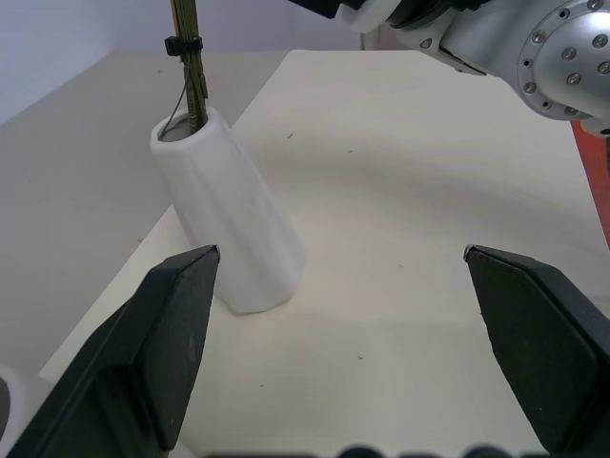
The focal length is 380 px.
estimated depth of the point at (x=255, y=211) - 236 mm
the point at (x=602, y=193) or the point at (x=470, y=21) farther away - the point at (x=602, y=193)
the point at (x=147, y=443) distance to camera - 65 mm
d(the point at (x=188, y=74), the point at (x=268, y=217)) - 96 mm
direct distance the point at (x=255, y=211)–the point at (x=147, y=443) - 178 mm
